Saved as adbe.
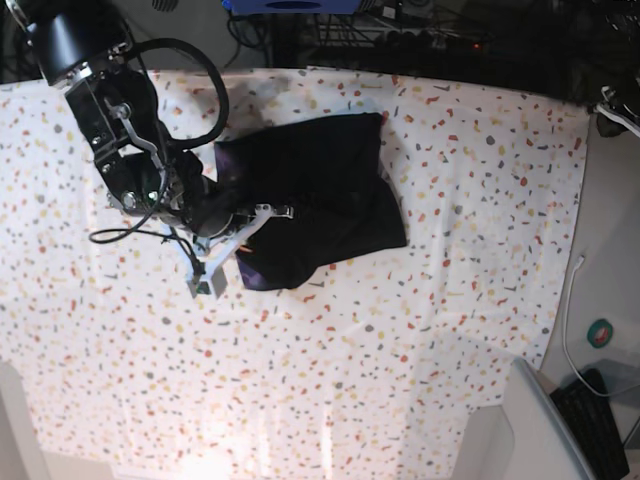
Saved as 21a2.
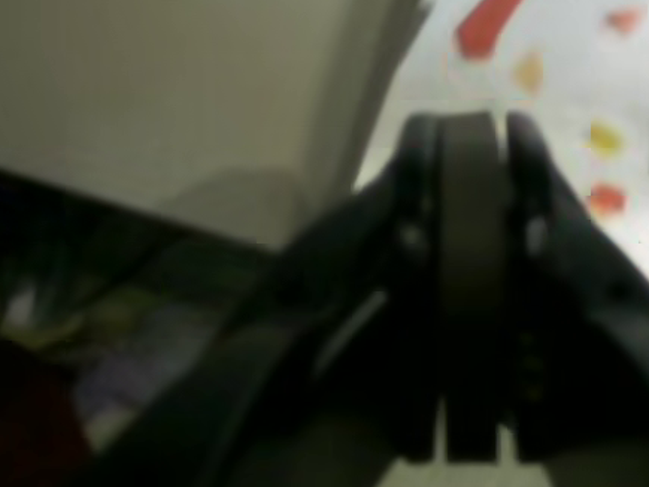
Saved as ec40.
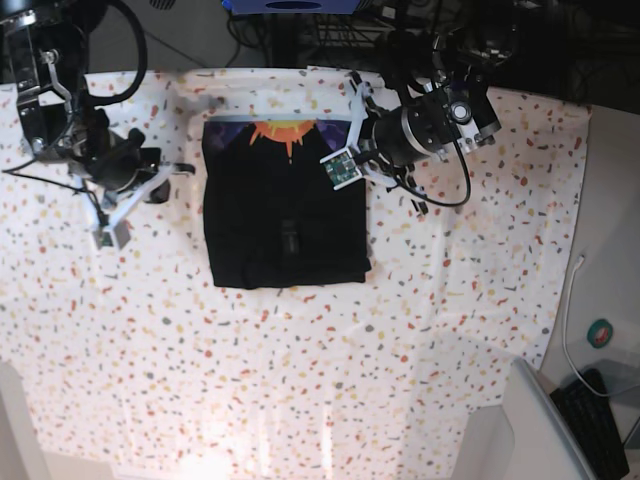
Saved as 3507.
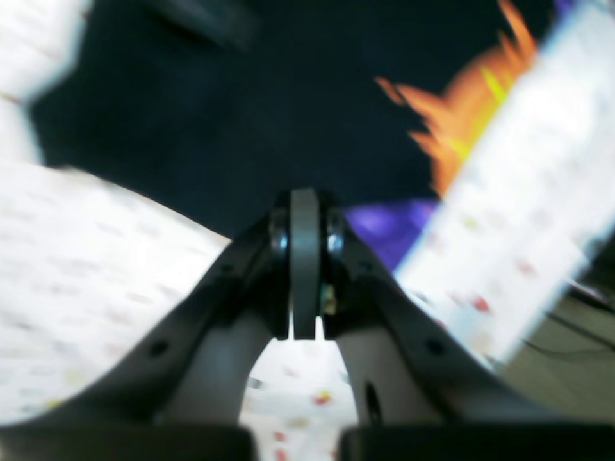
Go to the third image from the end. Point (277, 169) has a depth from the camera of 18.5 cm.
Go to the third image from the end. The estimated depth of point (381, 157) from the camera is 17.3 cm.
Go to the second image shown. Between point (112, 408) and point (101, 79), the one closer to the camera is point (101, 79).
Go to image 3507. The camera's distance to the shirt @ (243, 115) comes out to 20.5 cm.
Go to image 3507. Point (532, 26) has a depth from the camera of 17.6 cm.
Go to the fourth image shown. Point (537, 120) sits 17.6 cm from the camera.
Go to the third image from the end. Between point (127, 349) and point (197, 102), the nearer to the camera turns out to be point (197, 102).
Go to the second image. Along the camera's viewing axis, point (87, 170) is 19.1 cm out.
